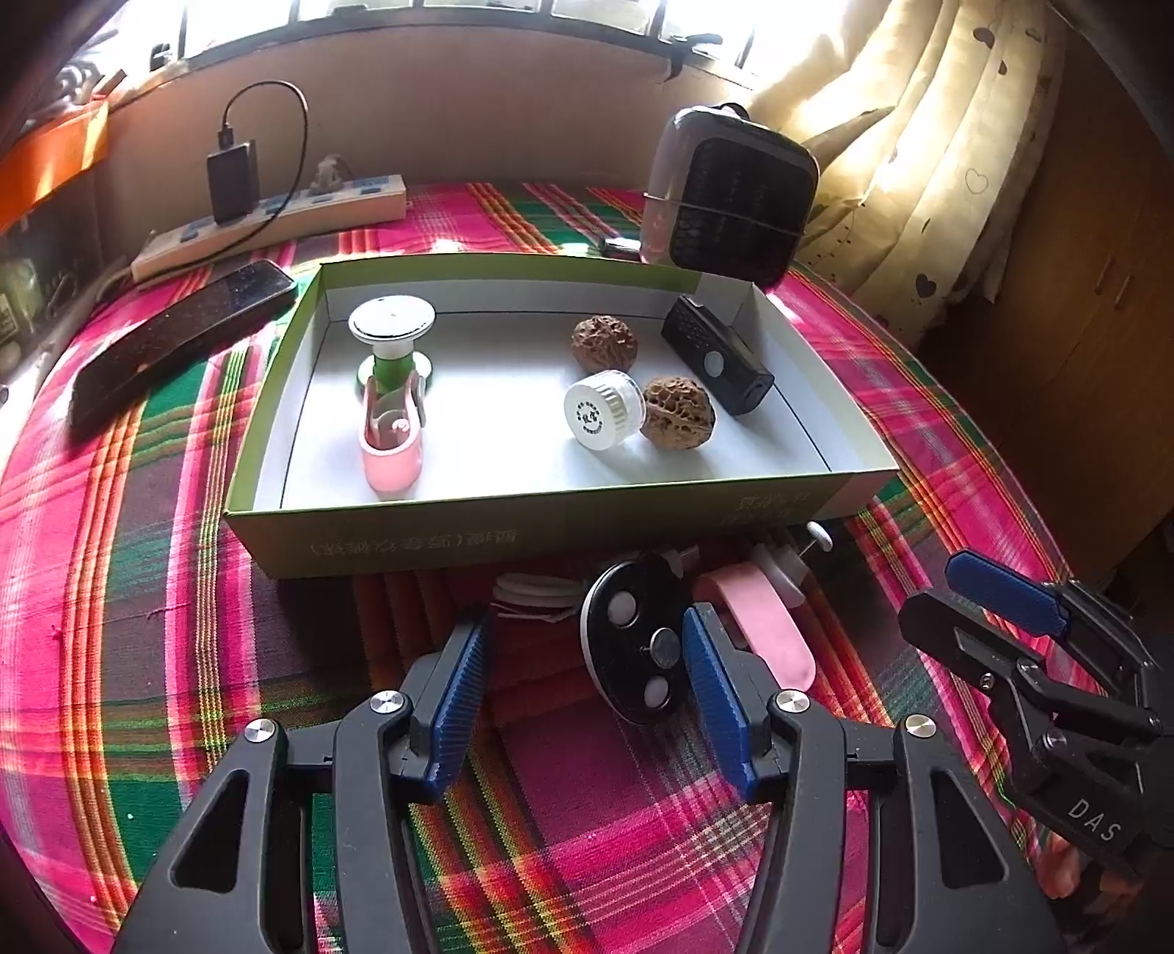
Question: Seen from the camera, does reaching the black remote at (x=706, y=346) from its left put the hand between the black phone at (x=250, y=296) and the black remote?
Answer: Yes.

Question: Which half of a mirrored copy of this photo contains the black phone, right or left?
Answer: Right.

